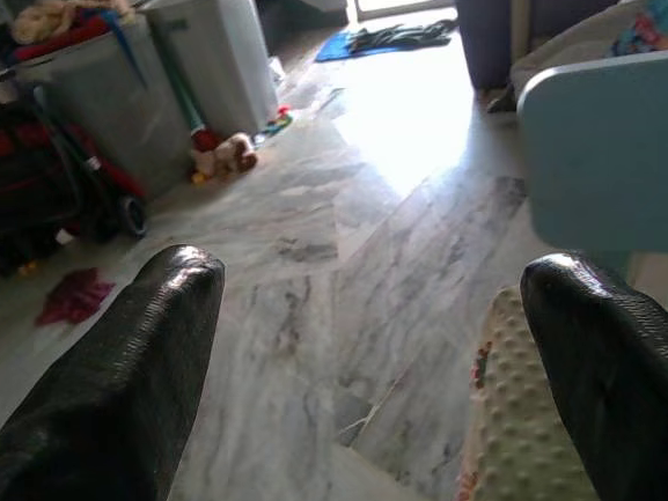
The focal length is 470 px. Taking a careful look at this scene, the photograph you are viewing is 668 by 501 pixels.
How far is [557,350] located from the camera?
8.7cm

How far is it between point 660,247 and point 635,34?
116.6 centimetres

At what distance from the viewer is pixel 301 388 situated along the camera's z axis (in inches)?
40.11

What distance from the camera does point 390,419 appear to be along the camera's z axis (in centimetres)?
92.0

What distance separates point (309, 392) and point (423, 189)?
71.7 cm

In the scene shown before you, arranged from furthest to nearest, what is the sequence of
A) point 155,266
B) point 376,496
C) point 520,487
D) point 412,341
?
point 412,341, point 376,496, point 520,487, point 155,266

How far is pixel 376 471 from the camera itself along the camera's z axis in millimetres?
857

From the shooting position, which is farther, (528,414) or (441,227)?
(441,227)

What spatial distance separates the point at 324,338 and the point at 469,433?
2.152ft

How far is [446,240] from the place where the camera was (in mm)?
1242

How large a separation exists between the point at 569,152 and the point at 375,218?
93.3cm

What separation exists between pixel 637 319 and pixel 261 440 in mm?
978

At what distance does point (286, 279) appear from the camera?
1.28m

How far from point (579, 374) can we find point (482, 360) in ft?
1.51

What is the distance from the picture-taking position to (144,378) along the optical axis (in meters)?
0.06

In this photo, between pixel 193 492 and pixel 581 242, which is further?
pixel 193 492

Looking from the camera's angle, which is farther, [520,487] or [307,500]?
[307,500]

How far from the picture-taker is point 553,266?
0.09 metres

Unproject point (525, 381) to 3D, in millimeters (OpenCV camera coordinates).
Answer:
(187, 128, 457)

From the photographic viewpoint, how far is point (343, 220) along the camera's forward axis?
1405 millimetres

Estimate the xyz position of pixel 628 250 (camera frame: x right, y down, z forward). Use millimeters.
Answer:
(307, 0, 485)

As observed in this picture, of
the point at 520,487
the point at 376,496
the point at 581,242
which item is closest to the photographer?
the point at 520,487

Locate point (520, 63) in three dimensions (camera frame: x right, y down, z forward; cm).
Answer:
(56.1, -56.4, 140.2)
